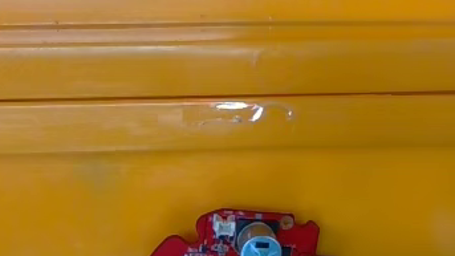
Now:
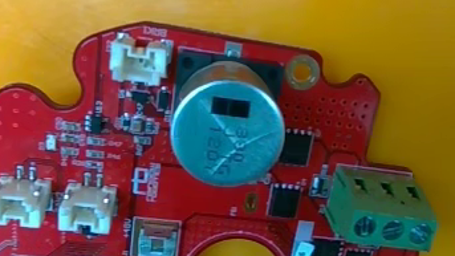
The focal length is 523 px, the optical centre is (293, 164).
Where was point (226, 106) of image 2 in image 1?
[260, 245]
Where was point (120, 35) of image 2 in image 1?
[215, 214]
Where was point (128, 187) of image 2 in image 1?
out of view
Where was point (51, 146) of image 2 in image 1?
out of view
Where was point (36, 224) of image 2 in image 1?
out of view
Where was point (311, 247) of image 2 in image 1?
out of view
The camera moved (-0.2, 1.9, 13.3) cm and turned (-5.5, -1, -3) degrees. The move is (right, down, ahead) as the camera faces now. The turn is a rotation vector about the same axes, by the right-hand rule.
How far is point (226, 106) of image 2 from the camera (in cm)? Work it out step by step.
Match in image 1: (260, 245)
Lens distortion: small
Corrected for the turn = (260, 245) rotated by (5.5, 1, 3) degrees = (267, 193)
Parallax in y = 193 - 106 = 87 px
Pixels from centre = 193 - 164 = 29 px
Depth = (focal length * move down - pixels from centre * move ahead) / parallax = (523 * 1.9 - 29 * 13.3) / 87 = (993.7 - 385.7) / 87 = 608 / 87 = 7.0 cm
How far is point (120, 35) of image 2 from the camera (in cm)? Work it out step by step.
Match in image 1: (215, 214)
Lens distortion: small
Corrected for the turn = (215, 214) rotated by (5.5, 1, 3) degrees = (223, 160)
Parallax in y = 160 - 35 = 125 px
Pixels from centre = 160 - 164 = -4 px
Depth = (focal length * move down - pixels from centre * move ahead) / parallax = (523 * 1.9 - (-4) * 13.3) / 125 = (993.7 - (-53.2)) / 125 = 1046.9 / 125 = 8.4 cm
